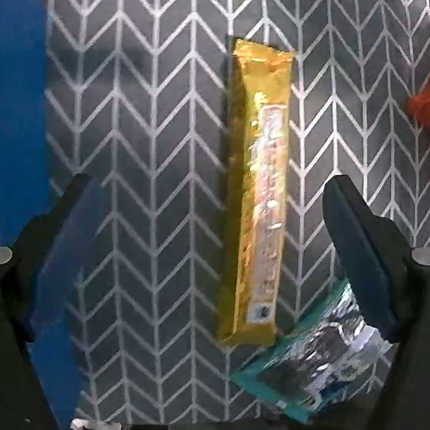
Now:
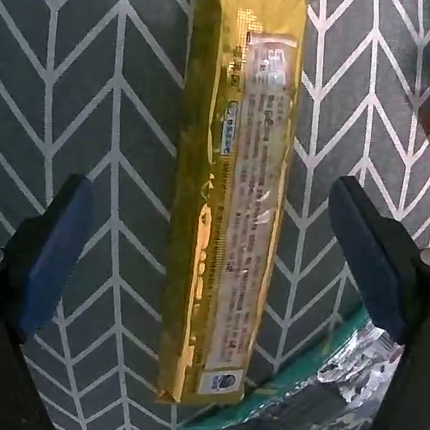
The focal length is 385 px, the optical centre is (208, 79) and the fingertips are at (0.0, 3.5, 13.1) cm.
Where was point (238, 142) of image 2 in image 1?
[260, 157]
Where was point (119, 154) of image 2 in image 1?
[195, 174]
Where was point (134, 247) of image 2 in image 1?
[203, 230]
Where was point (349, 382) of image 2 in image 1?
[348, 327]
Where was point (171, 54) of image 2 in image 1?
[220, 118]
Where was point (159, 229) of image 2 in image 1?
[218, 217]
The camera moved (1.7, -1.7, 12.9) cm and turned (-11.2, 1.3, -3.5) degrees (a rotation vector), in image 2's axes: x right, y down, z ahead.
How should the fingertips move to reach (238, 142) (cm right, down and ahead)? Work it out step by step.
In image 1: (260, 157)
Lens distortion: small
With the camera's turn undone = (260, 157) rotated by (11.2, -1.3, 3.5) degrees = (248, 83)
Shift in y = 83 − 142 = -59 px
Pixels from centre = 83 − 79 = 4 px
Depth = (focal length × move down − pixels from centre × move ahead) / shift = (385 × (-1.7) − 4 × 12.9) / (-59) = (-654.5 − 51.6) / (-59) = -706.1 / (-59) = 12.0 cm
Right of the camera = (x − centre x) × depth / focal length = (238 − 208) × 12.0 / 385 = 0.9 cm
Down from the camera = (y − centre y) × depth / focal length = (142 − 79) × 12.0 / 385 = 2.0 cm
From the fingertips = (right, down, depth) − fingertips = (0.9, 2.0, 12.0) − (0.0, 3.5, 13.1) = (0.9, -1.5, -1.1) cm
Is that point where the fingertips would close? maybe
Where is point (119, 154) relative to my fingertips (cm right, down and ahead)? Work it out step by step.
In image 1: (195, 174)
Lens distortion: small
With the camera's turn undone = (195, 174) rotated by (11.2, -1.3, 3.5) degrees = (183, 96)
Shift in x = 183 − 119 = 64 px
Pixels from centre = 183 − 208 = -25 px
Depth = (focal length × move right − pixels from centre × move ahead) / shift = (385 × 1.7 − (-25) × 12.9) / 64 = (654.5 − (-322.5)) / 64 = 977 / 64 = 15.3 cm
Right of the camera = (x − centre x) × depth / focal length = (119 − 208) × 15.3 / 385 = -3.5 cm
Down from the camera = (y − centre y) × depth / focal length = (154 − 79) × 15.3 / 385 = 3.0 cm
From the fingertips = (right, down, depth) − fingertips = (-3.5, 3.0, 15.3) − (0.0, 3.5, 13.1) = (-3.5, -0.5, 2.2) cm
Is that point where the fingertips would close? no
